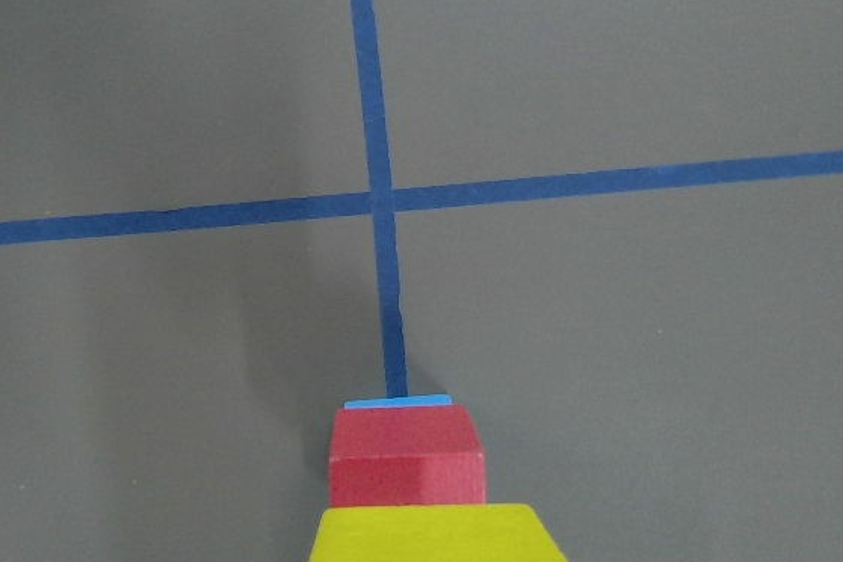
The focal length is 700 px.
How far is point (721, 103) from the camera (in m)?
0.309
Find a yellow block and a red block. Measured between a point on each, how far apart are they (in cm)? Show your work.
Yellow block: pixel (437, 556), depth ≈ 14.9 cm
Red block: pixel (405, 458), depth ≈ 22.9 cm
Difference across the image ≈ 0.5 cm
Depth difference = 22.9 − 14.9 = 8.0 cm
Straight-line distance = √(difference across the image² + depth difference²) = √(0.5² + 8.0²) = 8.0 cm
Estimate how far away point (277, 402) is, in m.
0.322
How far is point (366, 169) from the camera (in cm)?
31.1
